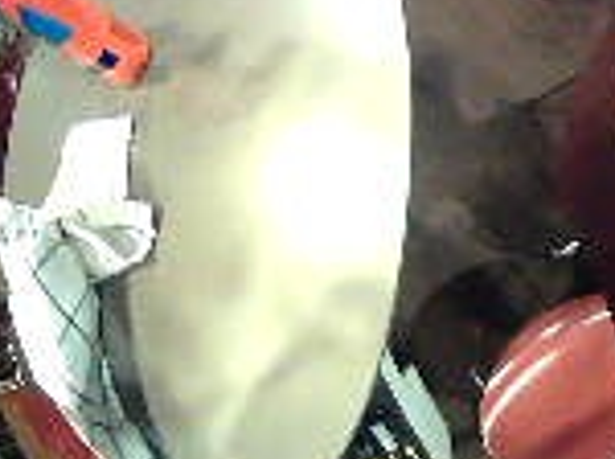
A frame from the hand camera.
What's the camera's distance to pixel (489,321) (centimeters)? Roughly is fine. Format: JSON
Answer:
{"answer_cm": 84}
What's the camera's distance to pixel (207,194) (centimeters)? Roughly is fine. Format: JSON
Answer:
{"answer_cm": 26}
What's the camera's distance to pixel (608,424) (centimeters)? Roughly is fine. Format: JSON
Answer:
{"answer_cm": 37}
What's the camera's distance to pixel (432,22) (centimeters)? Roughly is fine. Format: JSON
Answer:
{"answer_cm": 90}
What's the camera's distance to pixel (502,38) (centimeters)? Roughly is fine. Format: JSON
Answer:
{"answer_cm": 79}
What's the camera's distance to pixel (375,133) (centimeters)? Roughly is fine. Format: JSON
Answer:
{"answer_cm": 20}
